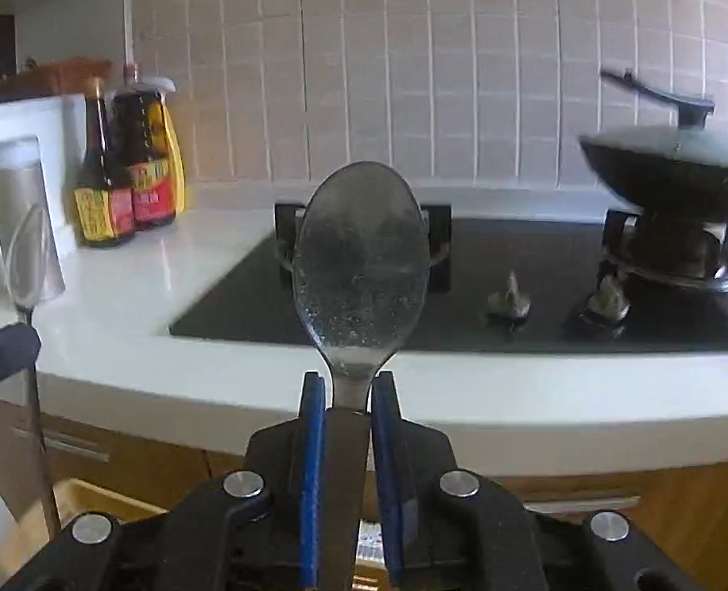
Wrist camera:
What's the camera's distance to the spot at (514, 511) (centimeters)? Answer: Maybe 7.1 centimeters.
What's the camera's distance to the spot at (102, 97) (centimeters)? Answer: Maybe 62.6 centimeters.
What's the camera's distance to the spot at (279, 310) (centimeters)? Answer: Maybe 47.1 centimeters.
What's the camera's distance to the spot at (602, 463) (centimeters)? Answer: Maybe 31.1 centimeters.
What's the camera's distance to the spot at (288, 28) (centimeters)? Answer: Maybe 76.0 centimeters.
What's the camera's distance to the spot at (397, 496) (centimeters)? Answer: Maybe 8.0 centimeters.
